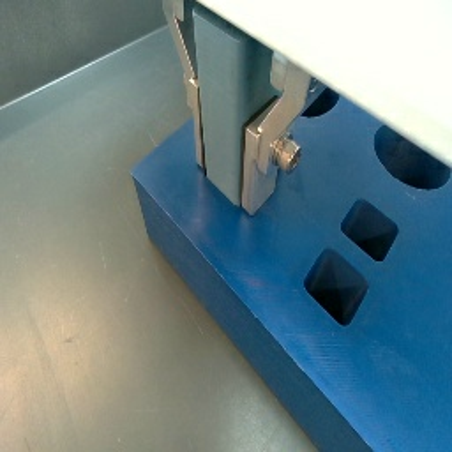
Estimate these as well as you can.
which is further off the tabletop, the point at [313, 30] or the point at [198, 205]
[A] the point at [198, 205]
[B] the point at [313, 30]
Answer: B
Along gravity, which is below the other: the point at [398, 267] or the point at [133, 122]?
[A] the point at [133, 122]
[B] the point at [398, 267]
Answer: A
